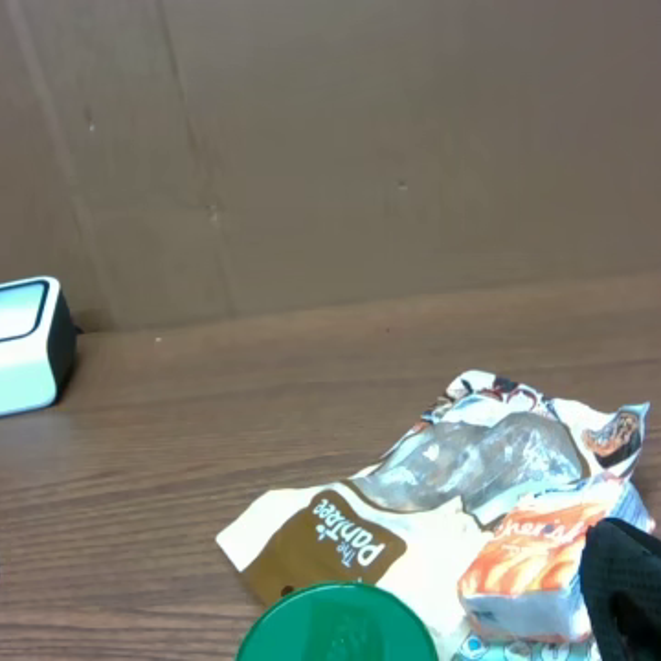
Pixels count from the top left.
### Distance from the end of the fingers to the packet near x=388, y=529, please. Use centimeters.
21

